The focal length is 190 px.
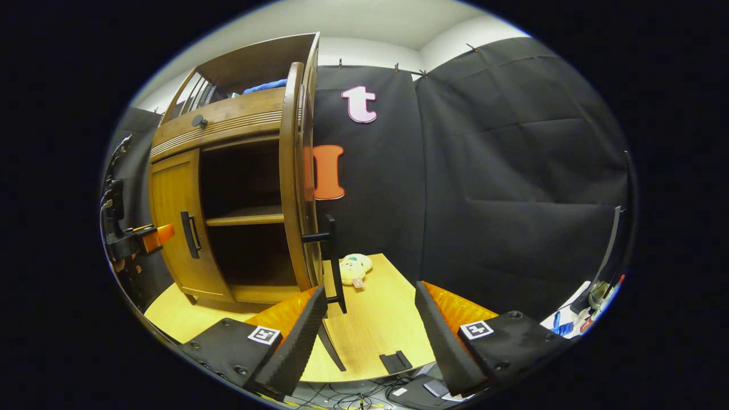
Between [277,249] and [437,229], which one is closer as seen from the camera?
[277,249]

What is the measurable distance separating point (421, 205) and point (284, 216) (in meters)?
1.086

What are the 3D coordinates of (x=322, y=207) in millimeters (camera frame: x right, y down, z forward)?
(-256, -12, 1043)

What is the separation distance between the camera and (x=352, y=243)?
113.1 cm

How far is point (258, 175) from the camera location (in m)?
0.729

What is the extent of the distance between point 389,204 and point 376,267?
437 mm

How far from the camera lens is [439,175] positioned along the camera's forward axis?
100.5cm

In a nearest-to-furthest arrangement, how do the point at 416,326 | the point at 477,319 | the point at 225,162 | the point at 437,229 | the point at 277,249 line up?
the point at 477,319 < the point at 416,326 < the point at 225,162 < the point at 277,249 < the point at 437,229

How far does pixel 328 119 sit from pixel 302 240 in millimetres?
1019

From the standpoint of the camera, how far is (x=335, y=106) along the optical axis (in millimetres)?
927

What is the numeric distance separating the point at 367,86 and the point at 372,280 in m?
1.304

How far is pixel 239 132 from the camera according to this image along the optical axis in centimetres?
33.9

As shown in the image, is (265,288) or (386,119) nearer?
(265,288)

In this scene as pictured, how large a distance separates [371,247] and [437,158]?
0.761 m

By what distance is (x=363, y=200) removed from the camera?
1.092m

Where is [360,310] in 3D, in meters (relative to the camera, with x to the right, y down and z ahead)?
(-0.018, 0.409, 0.559)

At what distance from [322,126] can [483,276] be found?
1288mm

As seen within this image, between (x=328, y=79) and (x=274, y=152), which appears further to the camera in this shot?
(x=328, y=79)

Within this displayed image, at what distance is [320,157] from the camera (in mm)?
968

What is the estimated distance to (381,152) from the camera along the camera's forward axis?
1054 millimetres

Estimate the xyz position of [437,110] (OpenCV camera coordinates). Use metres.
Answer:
(0.445, -0.700, 0.922)

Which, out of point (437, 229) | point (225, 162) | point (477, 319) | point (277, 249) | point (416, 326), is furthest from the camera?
point (437, 229)

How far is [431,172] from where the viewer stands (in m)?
1.055
